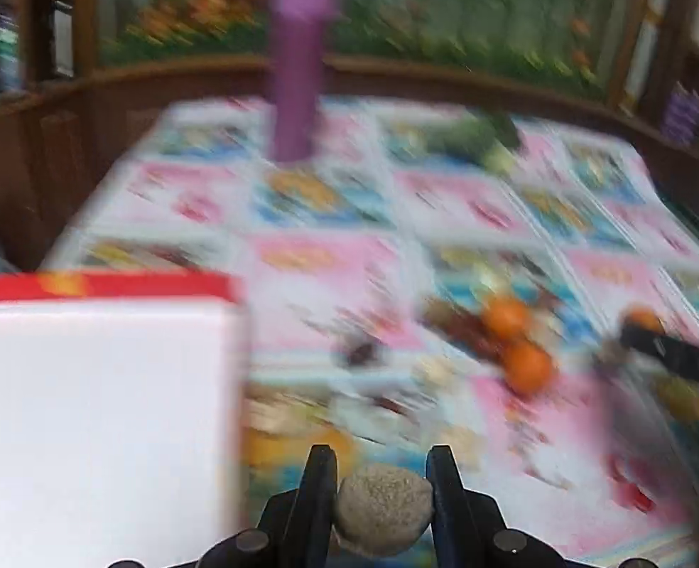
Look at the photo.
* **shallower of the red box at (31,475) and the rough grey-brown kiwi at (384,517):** rough grey-brown kiwi
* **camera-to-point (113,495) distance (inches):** 6.6
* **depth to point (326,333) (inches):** 11.0
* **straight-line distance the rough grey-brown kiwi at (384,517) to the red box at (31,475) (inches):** 7.5
